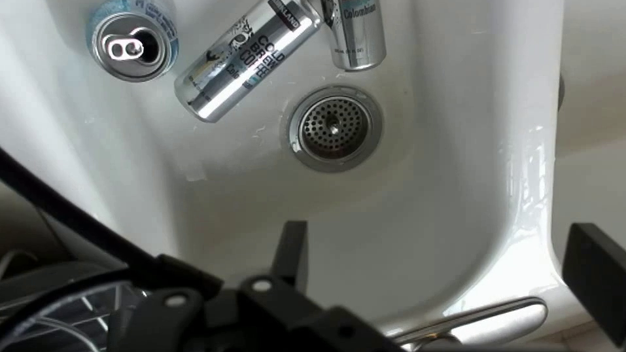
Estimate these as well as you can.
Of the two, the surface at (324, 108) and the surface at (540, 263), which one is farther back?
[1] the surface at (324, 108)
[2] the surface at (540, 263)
[1] the surface at (324, 108)
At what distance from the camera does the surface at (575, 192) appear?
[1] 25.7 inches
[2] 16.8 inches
[1] 25.7 inches
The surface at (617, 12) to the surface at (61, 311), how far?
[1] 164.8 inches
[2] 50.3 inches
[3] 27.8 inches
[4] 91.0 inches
[3] 27.8 inches
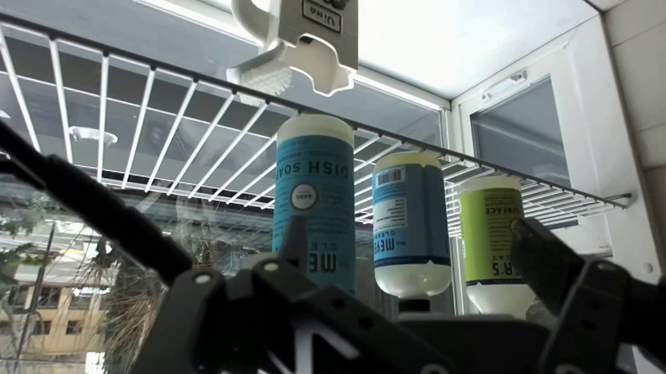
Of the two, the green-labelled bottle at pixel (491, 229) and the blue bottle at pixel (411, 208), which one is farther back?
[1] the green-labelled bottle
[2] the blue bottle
[1] the green-labelled bottle
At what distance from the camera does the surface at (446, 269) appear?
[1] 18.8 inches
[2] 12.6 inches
[2] 12.6 inches
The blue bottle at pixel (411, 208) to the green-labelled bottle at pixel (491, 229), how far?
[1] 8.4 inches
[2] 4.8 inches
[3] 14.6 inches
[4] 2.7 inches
[2] 4.8 inches
